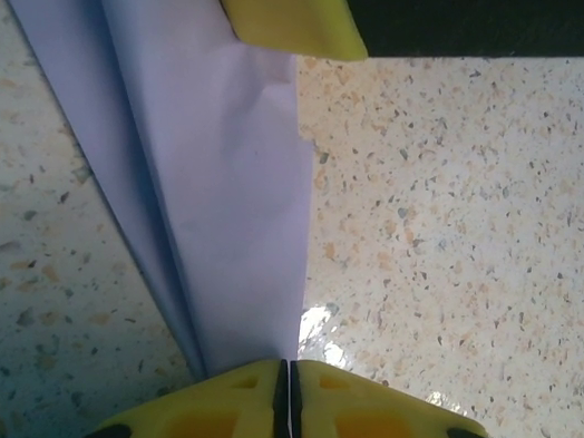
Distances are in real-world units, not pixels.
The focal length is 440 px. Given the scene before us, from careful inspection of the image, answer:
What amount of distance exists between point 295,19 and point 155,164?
3.8cm

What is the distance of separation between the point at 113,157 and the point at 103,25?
2.6 centimetres

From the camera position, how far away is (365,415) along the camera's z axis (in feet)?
0.226

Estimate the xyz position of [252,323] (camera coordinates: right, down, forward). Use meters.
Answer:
(-0.009, 0.023, 0.094)

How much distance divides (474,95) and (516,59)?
0.028 metres

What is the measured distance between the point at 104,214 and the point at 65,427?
38 millimetres

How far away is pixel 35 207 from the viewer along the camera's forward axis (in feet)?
0.244

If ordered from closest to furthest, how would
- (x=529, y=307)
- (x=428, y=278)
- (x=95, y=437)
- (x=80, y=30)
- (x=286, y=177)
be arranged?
(x=95, y=437) < (x=80, y=30) < (x=286, y=177) < (x=428, y=278) < (x=529, y=307)

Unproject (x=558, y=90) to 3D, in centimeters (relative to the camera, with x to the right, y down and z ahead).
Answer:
(9.8, -4.7, 16.0)

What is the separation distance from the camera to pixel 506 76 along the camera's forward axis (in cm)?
14.5

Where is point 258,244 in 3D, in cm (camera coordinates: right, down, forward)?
(-0.8, 0.6, 9.6)

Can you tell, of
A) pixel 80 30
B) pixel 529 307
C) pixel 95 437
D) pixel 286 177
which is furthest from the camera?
pixel 529 307

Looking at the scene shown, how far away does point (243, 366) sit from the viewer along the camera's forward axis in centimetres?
9.2

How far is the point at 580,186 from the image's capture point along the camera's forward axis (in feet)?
0.535

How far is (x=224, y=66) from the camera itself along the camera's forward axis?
0.095 metres

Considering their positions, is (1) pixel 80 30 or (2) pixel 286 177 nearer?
(1) pixel 80 30

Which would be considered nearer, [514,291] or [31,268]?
[31,268]

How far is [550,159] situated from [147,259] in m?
0.141

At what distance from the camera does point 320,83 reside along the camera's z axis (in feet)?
0.350

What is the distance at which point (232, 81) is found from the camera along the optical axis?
96 millimetres

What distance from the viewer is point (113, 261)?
0.264ft

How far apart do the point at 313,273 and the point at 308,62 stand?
0.051 metres
